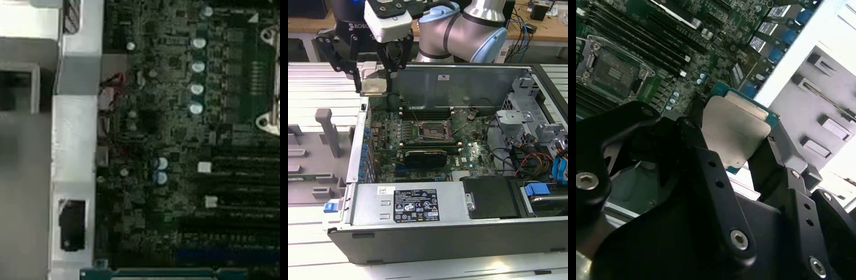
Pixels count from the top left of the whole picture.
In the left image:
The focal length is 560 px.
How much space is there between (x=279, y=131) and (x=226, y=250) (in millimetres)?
85

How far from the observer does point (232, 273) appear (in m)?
0.155

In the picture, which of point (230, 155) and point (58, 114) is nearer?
point (58, 114)

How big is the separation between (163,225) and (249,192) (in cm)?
5.9

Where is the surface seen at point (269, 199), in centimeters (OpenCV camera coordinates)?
(8.4, 3.9, 36.8)

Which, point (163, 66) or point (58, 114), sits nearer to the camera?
point (58, 114)

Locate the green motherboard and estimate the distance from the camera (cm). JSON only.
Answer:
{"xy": [245, 204], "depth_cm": 36.8}

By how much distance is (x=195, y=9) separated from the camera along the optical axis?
35.9 cm

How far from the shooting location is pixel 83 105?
0.689 feet

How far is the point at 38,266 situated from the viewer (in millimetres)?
378

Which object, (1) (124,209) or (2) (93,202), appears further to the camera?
(1) (124,209)

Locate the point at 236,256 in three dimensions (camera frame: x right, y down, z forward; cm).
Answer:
(6.3, 7.6, 37.0)

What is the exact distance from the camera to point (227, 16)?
1.181ft

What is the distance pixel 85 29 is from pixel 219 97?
158 mm

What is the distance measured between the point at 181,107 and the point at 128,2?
0.247ft

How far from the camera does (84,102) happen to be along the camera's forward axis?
0.688 feet

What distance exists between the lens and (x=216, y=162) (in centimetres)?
36.2

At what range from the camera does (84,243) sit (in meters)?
0.214
